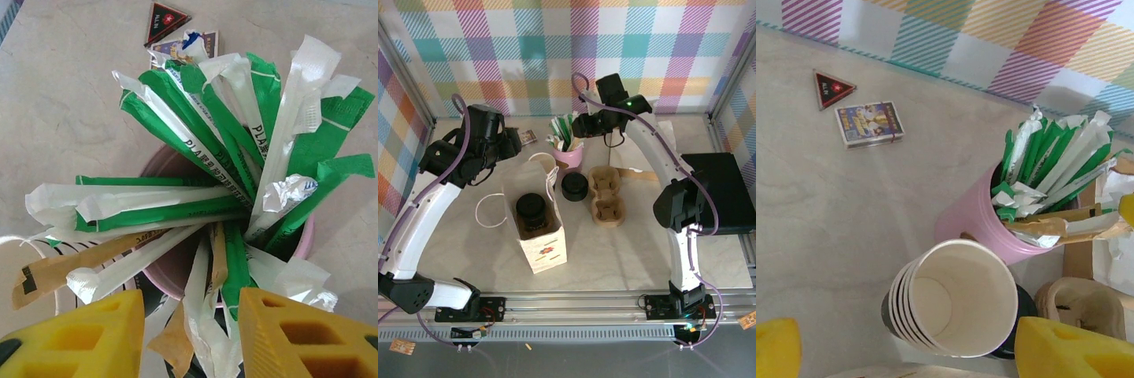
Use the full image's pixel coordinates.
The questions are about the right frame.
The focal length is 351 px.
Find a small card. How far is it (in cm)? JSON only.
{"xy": [868, 124], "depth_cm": 48.8}
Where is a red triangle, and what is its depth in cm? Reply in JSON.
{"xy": [831, 85], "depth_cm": 50.9}
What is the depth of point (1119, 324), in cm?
41.0
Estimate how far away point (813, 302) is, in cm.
40.3
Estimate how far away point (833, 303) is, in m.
0.41
